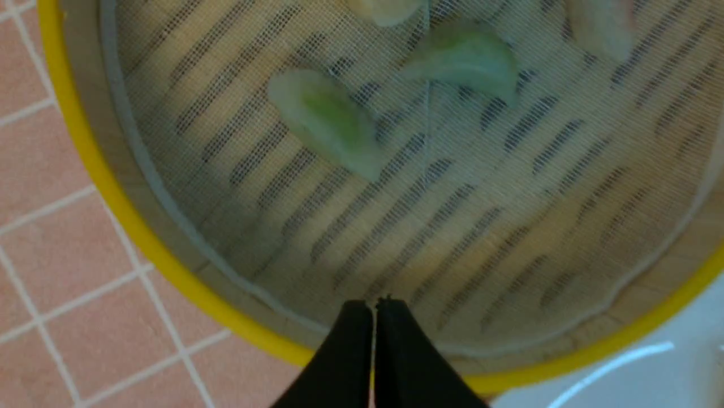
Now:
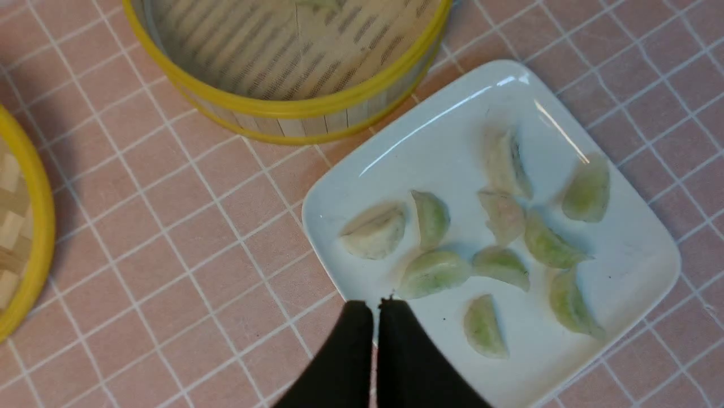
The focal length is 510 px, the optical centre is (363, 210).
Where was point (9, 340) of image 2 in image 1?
out of view
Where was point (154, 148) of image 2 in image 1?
[111, 320]
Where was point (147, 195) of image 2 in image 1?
out of view
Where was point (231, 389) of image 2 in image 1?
out of view
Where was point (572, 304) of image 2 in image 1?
out of view
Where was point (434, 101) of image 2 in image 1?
hidden
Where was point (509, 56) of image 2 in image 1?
out of view
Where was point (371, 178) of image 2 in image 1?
out of view
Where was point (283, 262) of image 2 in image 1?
out of view
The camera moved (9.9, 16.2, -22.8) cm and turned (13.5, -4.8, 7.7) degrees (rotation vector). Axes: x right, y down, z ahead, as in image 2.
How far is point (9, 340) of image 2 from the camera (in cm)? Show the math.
Match in image 1: out of view, so can't triangulate
Depth by eye ≈ 40.3 cm
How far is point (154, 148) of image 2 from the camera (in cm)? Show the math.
Match in image 1: (111, 320)
Lens distortion: small
Without the rotation = (111, 320) rotated by (-13.5, 4.8, -7.7) degrees = (168, 481)
Shift in y = 481 - 148 = 333 px
Pixels from centre = 481 - 210 = 271 px
Depth = (focal length × move down - pixels from centre × move ahead) / shift = (510 × 16.2 - 271 × (-22.8)) / 333 = (8262 - (-6178.8)) / 333 = 14440.8 / 333 = 43.4 cm
